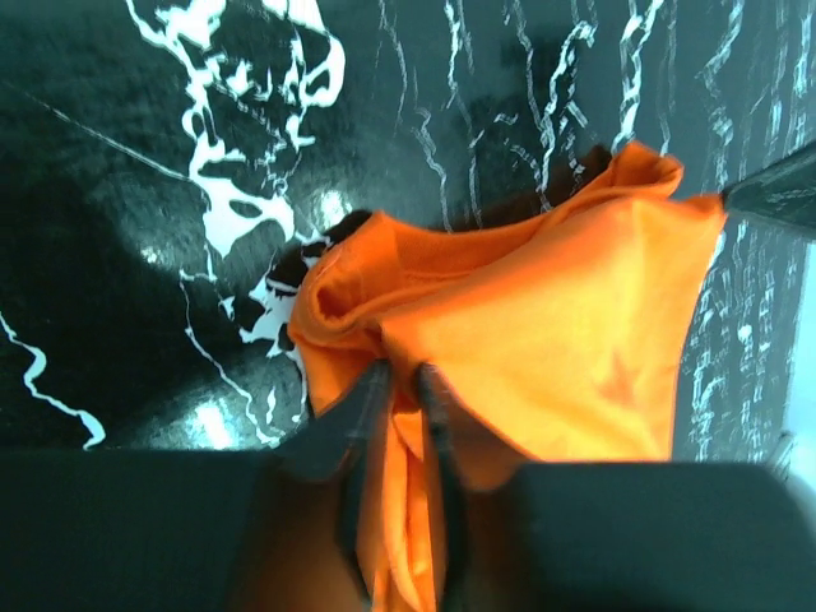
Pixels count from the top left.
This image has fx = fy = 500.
What's the fingertip-to-target distance if the target is the orange cloth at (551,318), in centimeters?
Answer:
6.6 cm.
